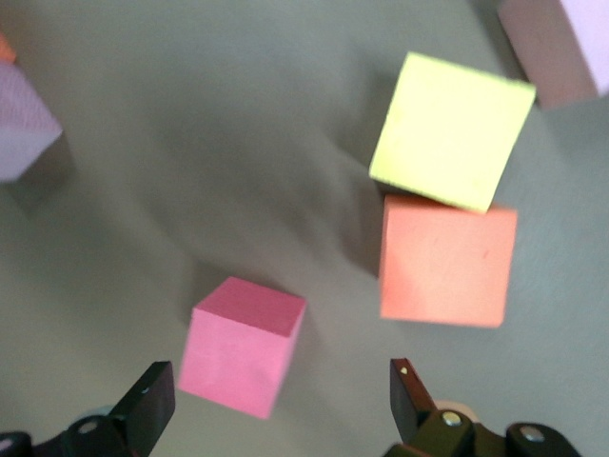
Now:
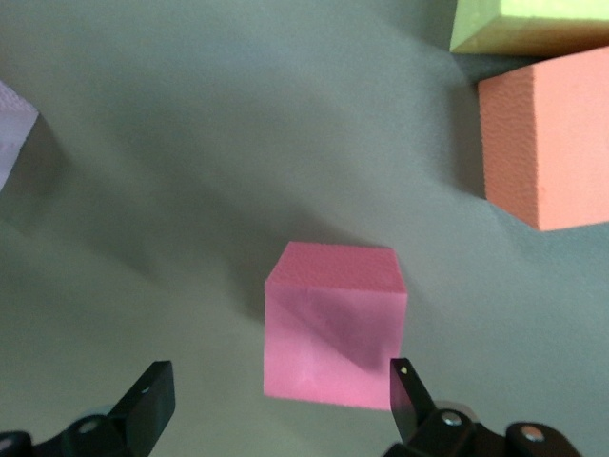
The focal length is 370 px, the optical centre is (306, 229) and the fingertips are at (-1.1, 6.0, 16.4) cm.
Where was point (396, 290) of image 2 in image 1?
[283, 334]
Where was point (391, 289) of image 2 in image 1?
[280, 333]
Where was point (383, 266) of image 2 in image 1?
[287, 312]
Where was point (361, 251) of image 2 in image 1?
[279, 297]
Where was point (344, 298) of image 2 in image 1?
[246, 331]
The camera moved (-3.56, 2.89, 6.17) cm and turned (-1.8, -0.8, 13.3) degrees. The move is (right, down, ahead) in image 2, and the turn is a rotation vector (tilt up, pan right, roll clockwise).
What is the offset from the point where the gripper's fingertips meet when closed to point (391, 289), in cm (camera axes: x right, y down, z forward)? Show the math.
In image 1: (280, 333)
Lens distortion: small
Corrected for the turn = (280, 333) rotated by (1.8, 0.8, -13.3) degrees = (308, 323)
Parallax in x = 308 - 391 = -83 px
Pixels from centre = 308 - 306 = 2 px
Depth = (focal length * move right - pixels from centre * move ahead) / parallax = (370 * (-3.56) - 2 * 6.17) / (-83) = (-1317.2 - 12.34) / (-83) = -1329.54 / (-83) = 16.0 cm
Right of the camera = (x - centre x) * depth / focal length = (391 - 306) * 16.0 / 370 = 3.7 cm
Down from the camera = (y - centre y) * depth / focal length = (289 - 229) * 16.0 / 370 = 2.6 cm
Offset = (right, down, depth) - fingertips = (3.7, 2.6, 16.0) - (-1.1, 6.0, 16.4) = (4.8, -3.4, -0.4) cm
Between the fingers? no
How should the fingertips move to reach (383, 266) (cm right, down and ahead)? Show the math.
In image 1: (287, 312)
Lens distortion: small
Corrected for the turn = (287, 312) rotated by (1.8, 0.8, -13.3) degrees = (310, 301)
Parallax in x = 310 - 383 = -73 px
Pixels from centre = 310 - 306 = 4 px
Depth = (focal length * move right - pixels from centre * move ahead) / parallax = (370 * (-3.56) - 4 * 6.17) / (-73) = (-1317.2 - 24.68) / (-73) = -1341.88 / (-73) = 18.4 cm
Right of the camera = (x - centre x) * depth / focal length = (383 - 306) * 18.4 / 370 = 3.8 cm
Down from the camera = (y - centre y) * depth / focal length = (266 - 229) * 18.4 / 370 = 1.8 cm
Offset = (right, down, depth) - fingertips = (3.8, 1.8, 18.4) - (-1.1, 6.0, 16.4) = (4.9, -4.2, 2.0) cm
Between the fingers? no
